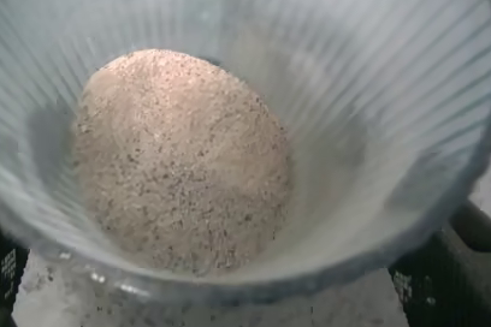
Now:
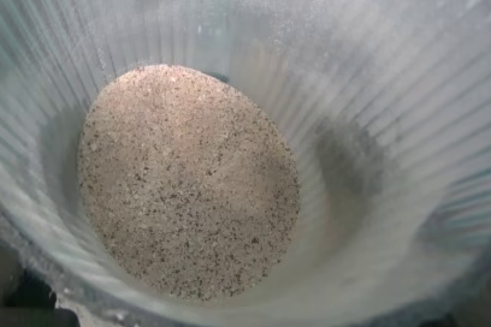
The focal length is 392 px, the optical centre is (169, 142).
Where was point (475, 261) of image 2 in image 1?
on the gripper
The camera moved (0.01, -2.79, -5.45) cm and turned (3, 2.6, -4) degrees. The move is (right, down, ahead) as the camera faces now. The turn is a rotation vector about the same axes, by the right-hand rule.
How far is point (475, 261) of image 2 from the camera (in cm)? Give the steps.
Match in image 1: it moves with the camera, so can't triangulate
Estimated depth: about 6.9 cm
